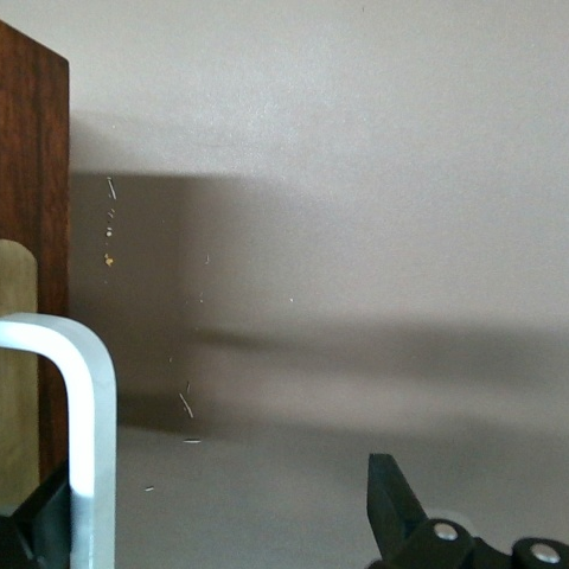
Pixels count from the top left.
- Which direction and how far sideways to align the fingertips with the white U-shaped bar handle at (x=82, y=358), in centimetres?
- 3.7 cm left, more or less.
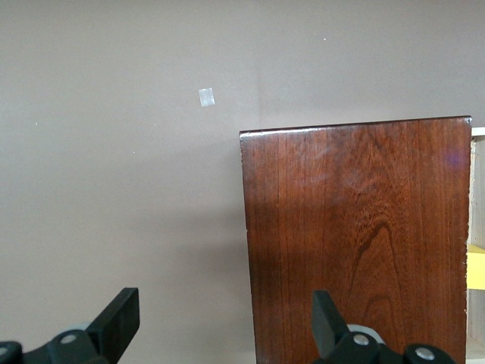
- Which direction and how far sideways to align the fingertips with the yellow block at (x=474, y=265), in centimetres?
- 30.5 cm right, more or less.
